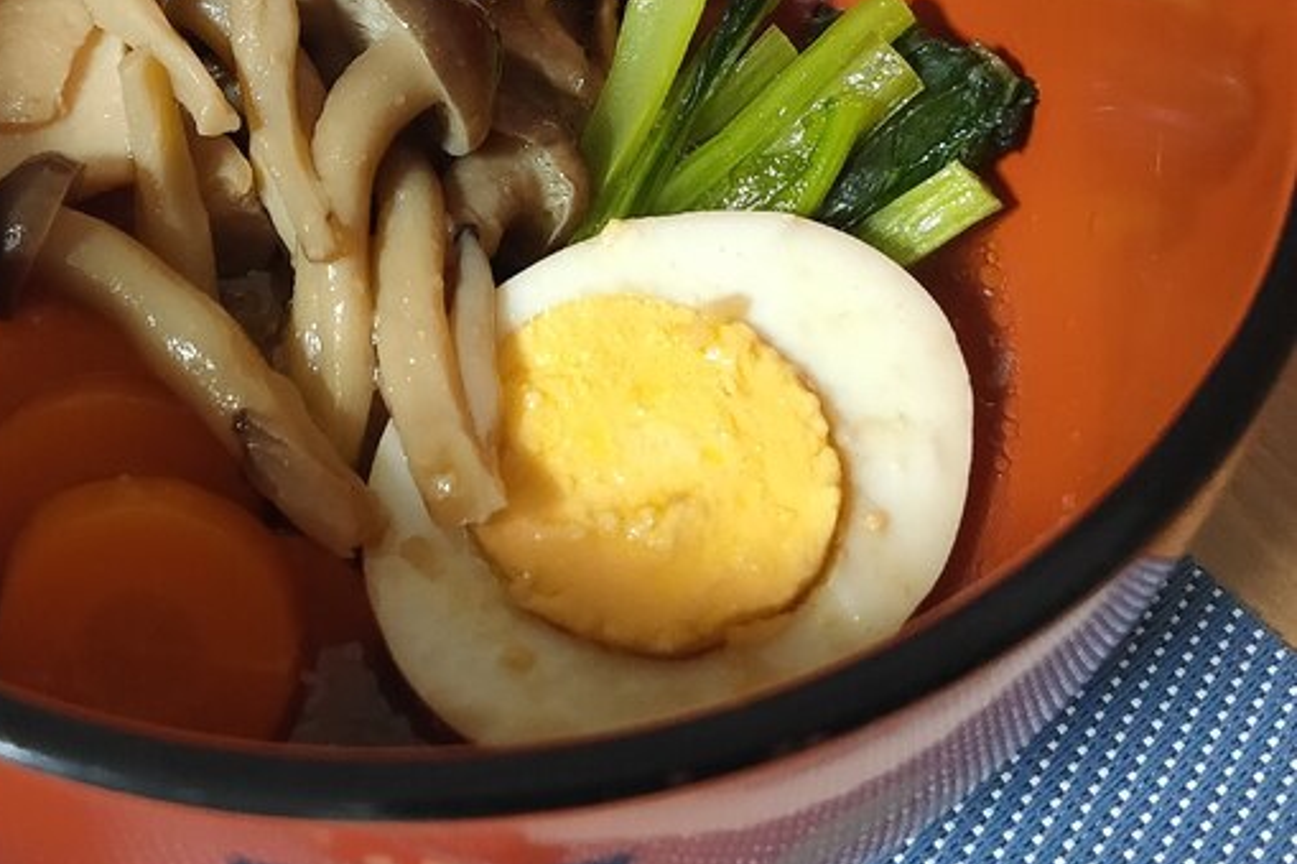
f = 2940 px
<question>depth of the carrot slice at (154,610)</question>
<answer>Maybe 0.238 metres.</answer>
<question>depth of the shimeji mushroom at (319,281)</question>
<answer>Maybe 0.263 metres.</answer>
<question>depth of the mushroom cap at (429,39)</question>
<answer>Maybe 0.265 metres.</answer>
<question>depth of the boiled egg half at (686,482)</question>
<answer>Maybe 0.245 metres.</answer>
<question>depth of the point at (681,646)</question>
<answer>Maybe 0.240 metres.</answer>
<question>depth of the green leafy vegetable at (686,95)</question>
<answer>Maybe 0.286 metres.</answer>
